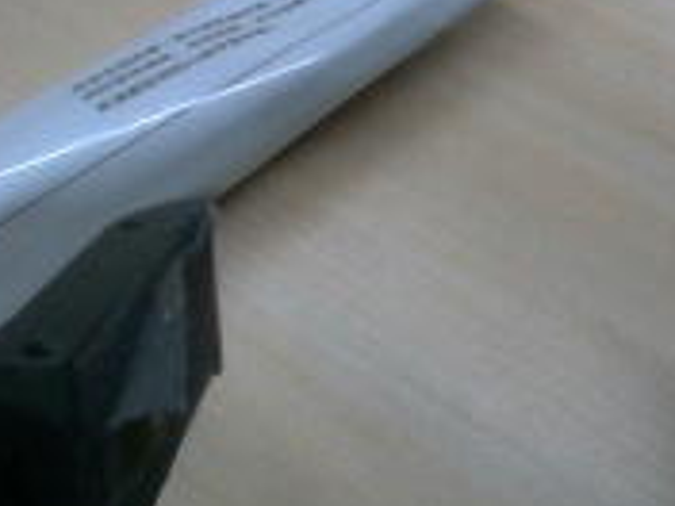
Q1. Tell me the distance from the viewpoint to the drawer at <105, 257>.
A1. I don't see the drawer anywhere in the frame.

Q2. Find a tube. Give the pixel, then the depth in mm.
A2. <74, 143>, 122 millimetres

